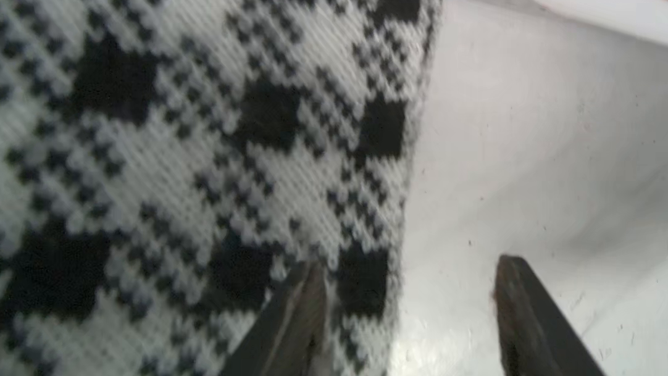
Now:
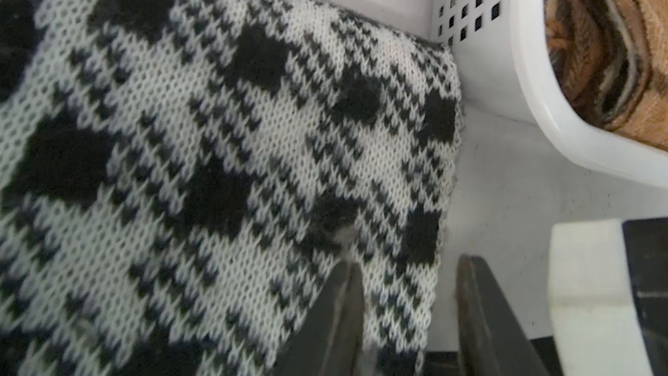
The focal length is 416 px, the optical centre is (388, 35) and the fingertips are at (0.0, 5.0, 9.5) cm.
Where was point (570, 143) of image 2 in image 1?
out of view
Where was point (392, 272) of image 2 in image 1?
[350, 167]
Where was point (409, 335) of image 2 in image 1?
[376, 233]
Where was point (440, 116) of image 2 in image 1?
out of view
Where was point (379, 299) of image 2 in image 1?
[338, 198]
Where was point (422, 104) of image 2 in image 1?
out of view
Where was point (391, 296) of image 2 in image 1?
[350, 193]
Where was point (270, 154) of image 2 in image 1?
[181, 34]
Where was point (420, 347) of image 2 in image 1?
[391, 244]
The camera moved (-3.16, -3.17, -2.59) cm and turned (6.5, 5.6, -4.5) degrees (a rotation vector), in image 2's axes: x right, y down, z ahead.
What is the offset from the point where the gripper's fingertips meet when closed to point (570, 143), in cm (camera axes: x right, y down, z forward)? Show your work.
Same point in image 1: out of view, so can't triangulate
Estimated depth ≈ 13.3 cm
Right of the camera ≈ 5.8 cm
Down from the camera ≈ 3.2 cm
Offset = (right, down, depth) − fingertips = (5.8, 3.2, 13.3) − (0.0, 5.0, 9.5) = (5.8, -1.8, 3.8) cm
Between the fingers? no
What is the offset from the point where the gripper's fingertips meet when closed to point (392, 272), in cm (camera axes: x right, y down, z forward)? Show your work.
Same point in image 1: (350, 167)
Lens distortion: small
Corrected for the turn = (350, 167) rotated by (-6.5, -5.6, 4.5) degrees = (293, 218)
Parallax in x = 293 − 392 = -99 px
Pixels from centre = 293 − 388 = -95 px
Depth = (focal length × move right − pixels from centre × move ahead) ÷ parallax = (416 × (-3.16) − (-95) × (-2.59)) ÷ (-99) = (-1314.56 − 246.05) ÷ (-99) = -1560.61 ÷ (-99) = 15.8 cm
Right of the camera ≈ 0.1 cm
Down from the camera ≈ 8.4 cm
Offset = (right, down, depth) − fingertips = (0.1, 8.4, 15.8) − (0.0, 5.0, 9.5) = (0.1, 3.4, 6.3) cm
Between the fingers? no
